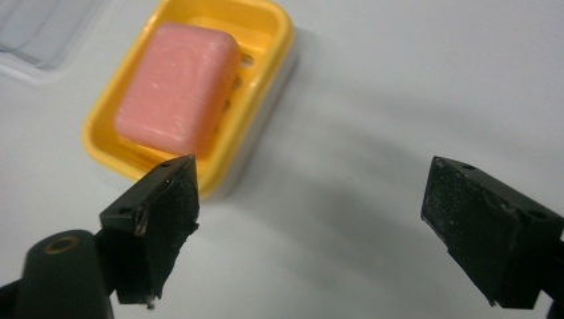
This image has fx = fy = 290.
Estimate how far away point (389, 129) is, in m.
0.179
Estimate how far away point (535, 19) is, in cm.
18.4
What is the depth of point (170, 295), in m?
0.172
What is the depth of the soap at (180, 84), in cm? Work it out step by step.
Physical span ≈ 7.6 cm
Edges: (153, 148), (205, 29)
Apparent span = √((205 - 153)² + (148 - 29)²) = 130 px
Depth = focal length × physical span / apparent span = 290 × 7.6 / 130 = 17.0 cm
